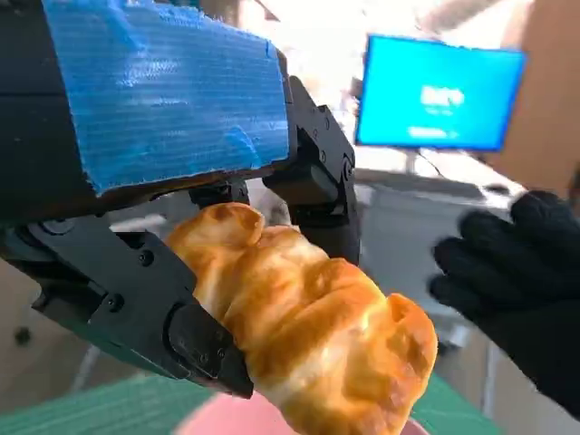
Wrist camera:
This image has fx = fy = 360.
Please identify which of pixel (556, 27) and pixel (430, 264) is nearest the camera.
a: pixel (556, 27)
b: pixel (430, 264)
b
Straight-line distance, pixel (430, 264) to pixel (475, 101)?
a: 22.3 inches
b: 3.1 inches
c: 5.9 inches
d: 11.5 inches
a
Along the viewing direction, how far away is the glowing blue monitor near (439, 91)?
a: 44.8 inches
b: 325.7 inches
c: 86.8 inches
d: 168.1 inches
a
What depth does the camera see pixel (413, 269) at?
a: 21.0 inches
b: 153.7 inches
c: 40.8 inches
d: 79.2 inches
c
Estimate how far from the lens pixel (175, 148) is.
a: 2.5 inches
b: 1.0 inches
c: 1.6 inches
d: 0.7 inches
a
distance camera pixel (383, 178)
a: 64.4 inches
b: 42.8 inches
b
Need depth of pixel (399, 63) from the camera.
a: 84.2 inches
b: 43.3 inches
b
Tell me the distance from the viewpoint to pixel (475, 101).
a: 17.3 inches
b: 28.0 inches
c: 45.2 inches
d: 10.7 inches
c
